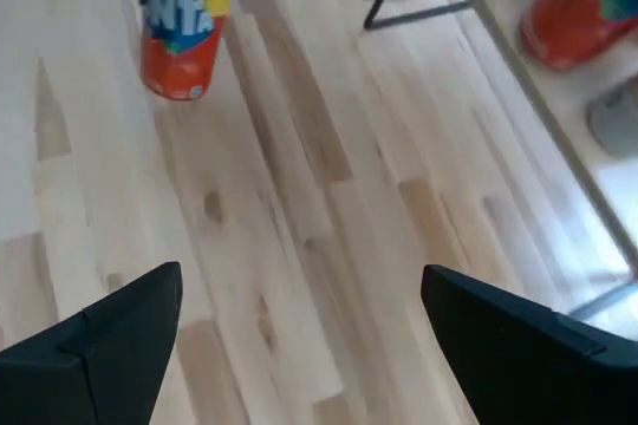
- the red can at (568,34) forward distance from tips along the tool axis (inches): 8.0
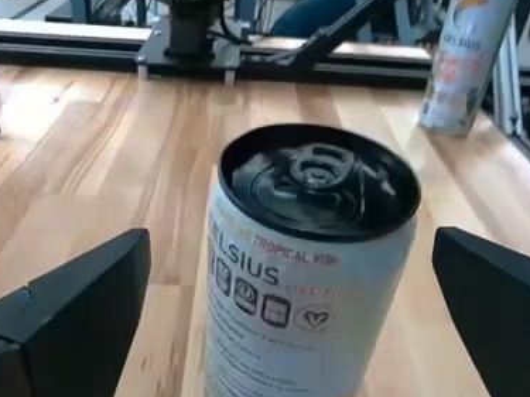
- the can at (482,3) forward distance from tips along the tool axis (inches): 13.9
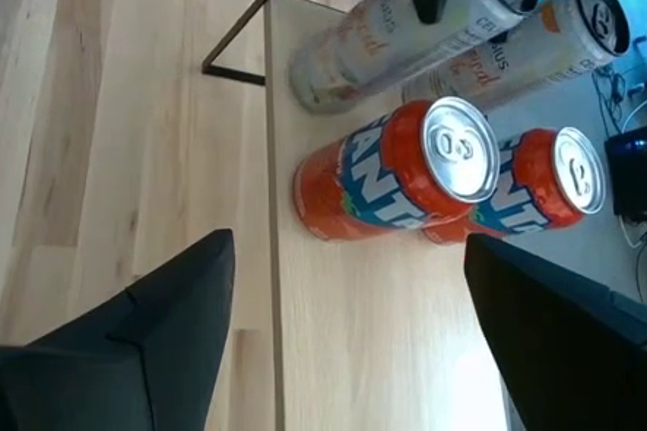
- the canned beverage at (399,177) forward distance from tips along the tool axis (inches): 4.5
